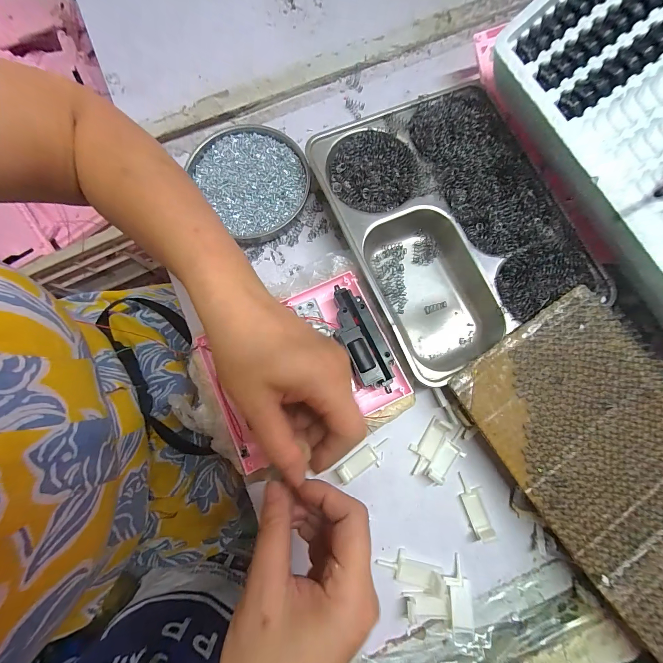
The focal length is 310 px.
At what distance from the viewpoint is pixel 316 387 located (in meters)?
0.175

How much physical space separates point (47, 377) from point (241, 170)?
0.274 m

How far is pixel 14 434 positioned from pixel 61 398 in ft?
0.102

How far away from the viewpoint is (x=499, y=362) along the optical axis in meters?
0.276

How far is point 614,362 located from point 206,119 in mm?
501

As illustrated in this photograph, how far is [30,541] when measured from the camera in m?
0.160

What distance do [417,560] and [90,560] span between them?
258 mm

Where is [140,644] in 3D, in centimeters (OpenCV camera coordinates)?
(-29.3, 48.0, 47.3)

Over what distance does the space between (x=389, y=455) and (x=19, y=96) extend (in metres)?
0.404

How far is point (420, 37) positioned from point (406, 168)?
21.7cm

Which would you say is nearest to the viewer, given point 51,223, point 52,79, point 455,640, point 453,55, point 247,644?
point 247,644

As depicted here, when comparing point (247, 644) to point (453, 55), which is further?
point (453, 55)

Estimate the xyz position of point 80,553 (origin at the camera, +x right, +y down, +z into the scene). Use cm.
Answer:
(-14.9, 13.1, 18.2)

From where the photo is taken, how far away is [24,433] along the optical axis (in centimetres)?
16.9

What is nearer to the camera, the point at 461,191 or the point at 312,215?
the point at 461,191

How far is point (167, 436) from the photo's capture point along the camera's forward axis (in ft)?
1.074

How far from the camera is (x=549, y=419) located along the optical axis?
269 mm

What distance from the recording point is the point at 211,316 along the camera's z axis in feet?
0.604

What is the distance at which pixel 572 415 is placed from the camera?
27.0cm

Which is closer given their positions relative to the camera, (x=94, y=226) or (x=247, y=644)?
(x=247, y=644)

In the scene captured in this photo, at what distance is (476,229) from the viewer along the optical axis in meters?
0.310

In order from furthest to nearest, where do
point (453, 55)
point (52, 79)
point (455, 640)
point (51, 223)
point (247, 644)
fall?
point (51, 223) > point (453, 55) > point (455, 640) > point (52, 79) > point (247, 644)

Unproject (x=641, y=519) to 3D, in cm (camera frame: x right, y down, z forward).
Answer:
(25.7, 15.6, 25.6)
